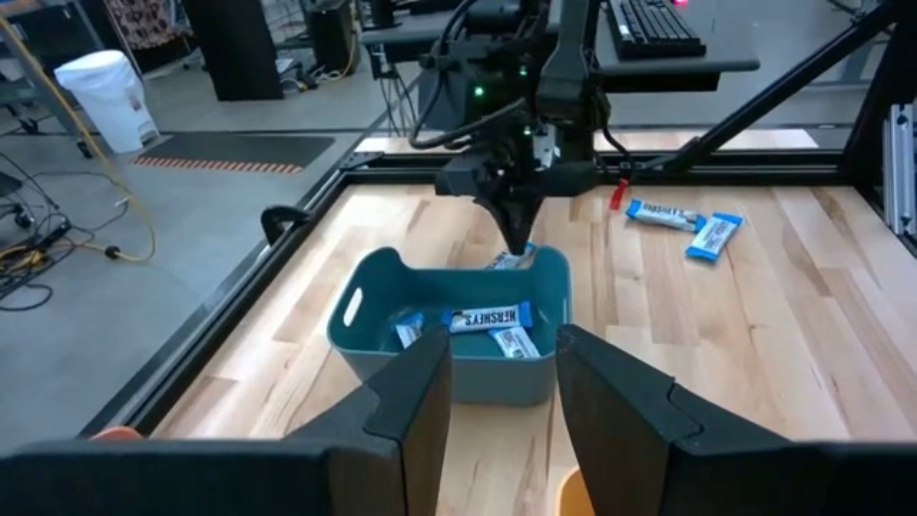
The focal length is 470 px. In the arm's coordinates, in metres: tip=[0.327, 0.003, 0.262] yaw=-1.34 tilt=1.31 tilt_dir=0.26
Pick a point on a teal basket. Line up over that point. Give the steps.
Teal basket: pixel (393, 291)
Spot straight below the gripper: below the image
Gap right in the image ≈ -0.106 m
Gap up in the image ≈ 0.302 m
Image right, in the arm's axes = (cos(yaw), sin(yaw)) = (cos(-1.34), sin(-1.34)) = (0.229, -0.973)
Image up, in the arm's axes = (-sin(yaw), cos(yaw)) = (0.973, 0.229)
Move = gap right · image right + gap up · image up = -0.106 · (0.229, -0.973) + 0.302 · (0.973, 0.229) = (0.270, 0.172) m
New position = tip + move = (0.327, 0.003) + (0.270, 0.172) = (0.597, 0.175) m
Distance to move = √(0.270² + 0.172²) = 0.320 m
Lined up to begin with (within 0.02 m)? 0.320 ≥ 0.02, so no
